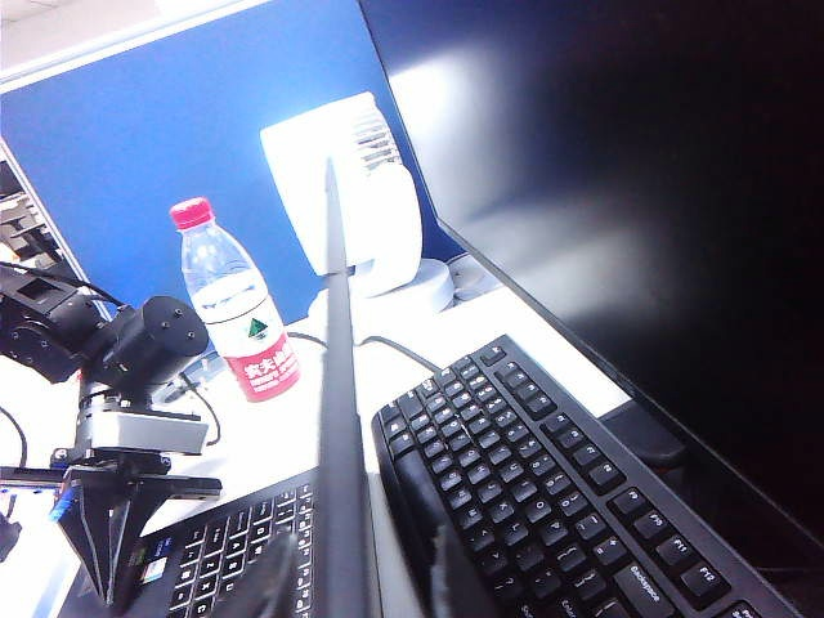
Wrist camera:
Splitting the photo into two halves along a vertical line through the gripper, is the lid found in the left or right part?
left
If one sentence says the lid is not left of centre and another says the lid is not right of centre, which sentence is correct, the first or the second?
the second
